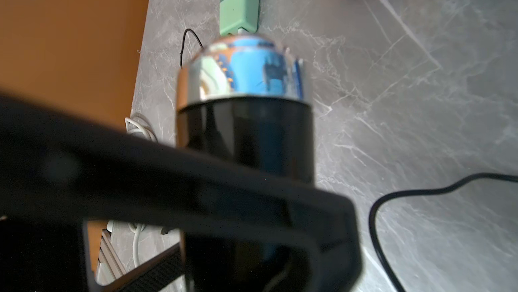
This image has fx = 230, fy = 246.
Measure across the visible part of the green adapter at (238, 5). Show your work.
Physical size ≈ 4.5 cm
Opposite edges: (219, 5), (259, 5)
Apparent size = 259 - 219 = 40 px
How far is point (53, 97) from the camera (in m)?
0.413
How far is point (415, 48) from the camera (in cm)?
15.0
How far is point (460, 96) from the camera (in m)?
0.133
